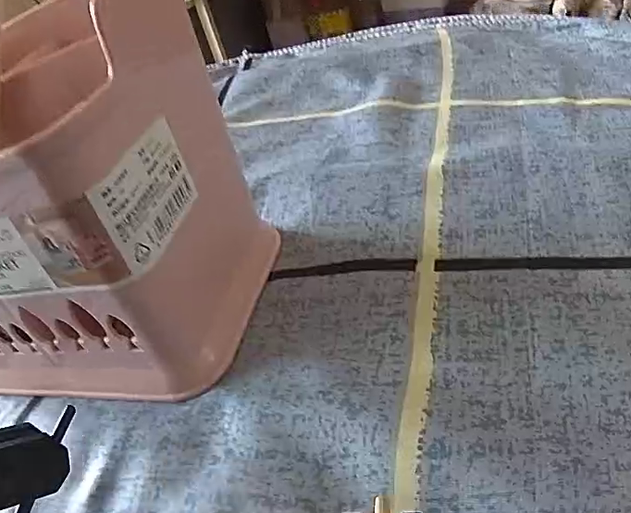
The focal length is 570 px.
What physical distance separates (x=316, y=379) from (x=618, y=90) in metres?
0.264

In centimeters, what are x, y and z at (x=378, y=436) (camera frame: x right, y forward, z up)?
(1.9, 16.2, -5.3)

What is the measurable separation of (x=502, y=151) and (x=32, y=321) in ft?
0.734

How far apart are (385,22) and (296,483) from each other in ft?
4.623

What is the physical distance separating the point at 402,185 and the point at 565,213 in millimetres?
77

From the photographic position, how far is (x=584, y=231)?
209 mm

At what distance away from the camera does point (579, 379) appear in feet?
0.514

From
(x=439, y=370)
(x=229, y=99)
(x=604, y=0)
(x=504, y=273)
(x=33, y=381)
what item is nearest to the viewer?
(x=439, y=370)

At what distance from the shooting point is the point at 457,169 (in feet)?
0.867

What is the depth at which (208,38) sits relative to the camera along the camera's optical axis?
1.159 meters

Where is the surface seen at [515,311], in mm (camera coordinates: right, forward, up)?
(68, 187, -17)

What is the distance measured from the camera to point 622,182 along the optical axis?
228 millimetres

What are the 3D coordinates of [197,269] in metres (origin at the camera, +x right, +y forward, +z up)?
(-0.042, 0.200, -0.004)

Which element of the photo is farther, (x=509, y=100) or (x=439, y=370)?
(x=509, y=100)

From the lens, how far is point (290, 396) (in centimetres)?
18.3

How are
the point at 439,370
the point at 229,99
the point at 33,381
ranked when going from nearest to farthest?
the point at 439,370 → the point at 33,381 → the point at 229,99

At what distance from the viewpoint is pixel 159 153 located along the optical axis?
18.0 cm

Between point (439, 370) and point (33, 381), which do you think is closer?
point (439, 370)

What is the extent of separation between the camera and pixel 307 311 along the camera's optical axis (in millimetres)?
217

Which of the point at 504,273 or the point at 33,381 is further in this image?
the point at 33,381

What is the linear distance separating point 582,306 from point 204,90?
6.21 inches

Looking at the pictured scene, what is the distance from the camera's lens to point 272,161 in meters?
0.325

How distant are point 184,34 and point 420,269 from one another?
0.126 m
